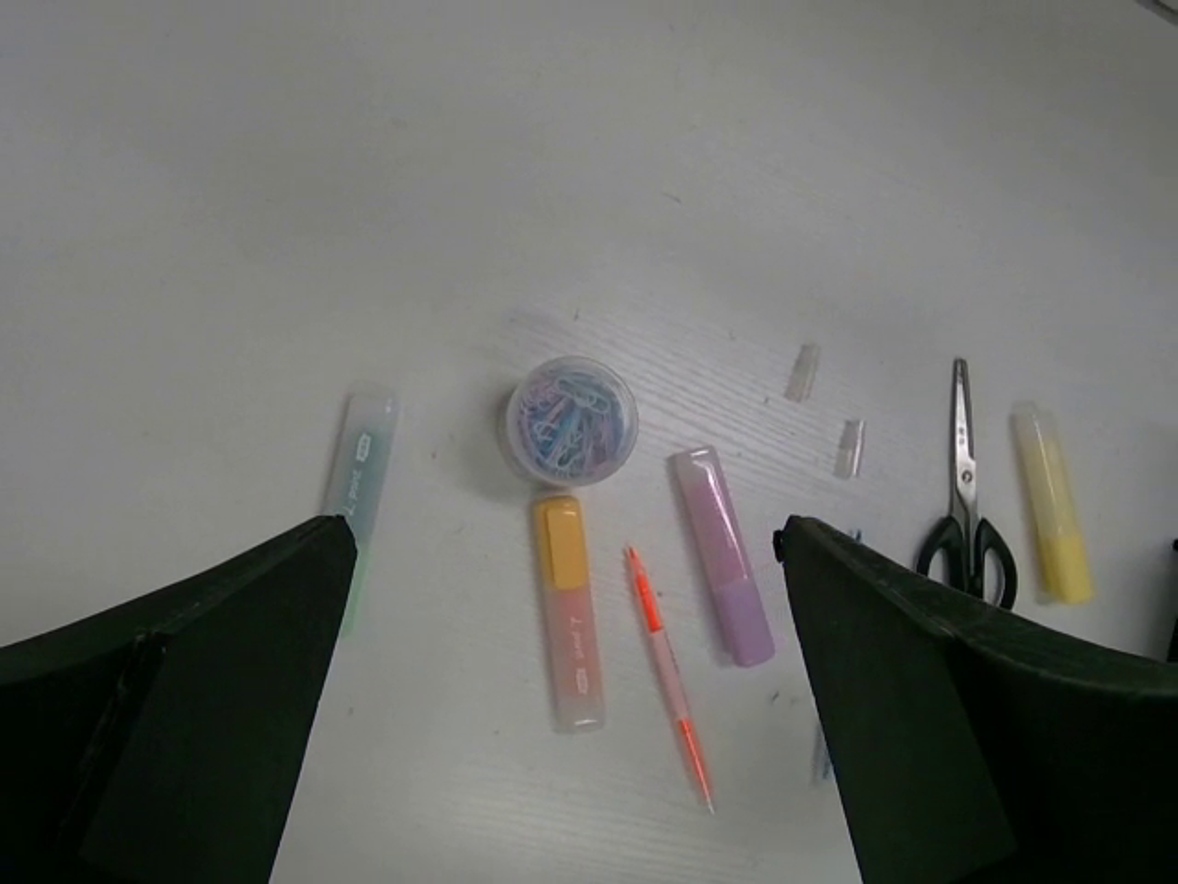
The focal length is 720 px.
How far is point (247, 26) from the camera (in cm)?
34.9
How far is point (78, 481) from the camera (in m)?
0.319
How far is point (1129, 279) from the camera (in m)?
0.471
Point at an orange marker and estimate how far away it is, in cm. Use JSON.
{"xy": [665, 662], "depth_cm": 37.4}
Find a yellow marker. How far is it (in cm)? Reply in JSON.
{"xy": [1040, 455], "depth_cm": 43.0}
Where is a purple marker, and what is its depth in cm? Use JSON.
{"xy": [696, 468], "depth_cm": 38.0}
